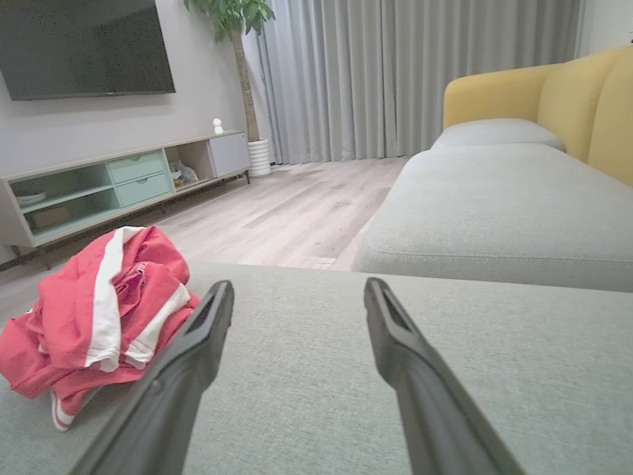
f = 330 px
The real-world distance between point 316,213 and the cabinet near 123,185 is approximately 4.0 ft.
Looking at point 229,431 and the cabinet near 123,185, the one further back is the cabinet near 123,185.
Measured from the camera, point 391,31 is 10.6 ft away.
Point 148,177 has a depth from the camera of 7.0 ft.
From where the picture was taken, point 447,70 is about 10.4 ft away.
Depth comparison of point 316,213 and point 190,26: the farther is point 190,26.
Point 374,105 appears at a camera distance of 11.5 ft.
